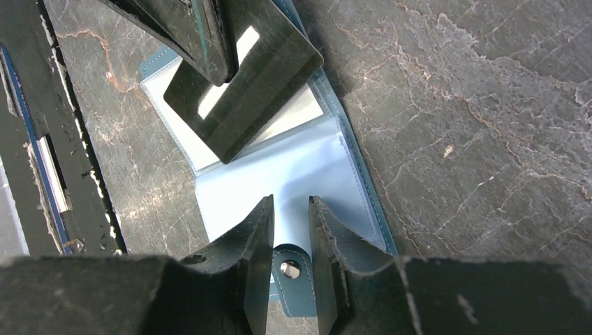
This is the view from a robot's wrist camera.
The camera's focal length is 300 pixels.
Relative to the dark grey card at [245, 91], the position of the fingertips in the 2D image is lower.
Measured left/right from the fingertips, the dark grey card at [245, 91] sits 0.023 meters left.
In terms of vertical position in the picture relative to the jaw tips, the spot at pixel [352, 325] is further down.
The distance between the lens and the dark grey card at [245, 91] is 0.149 meters.
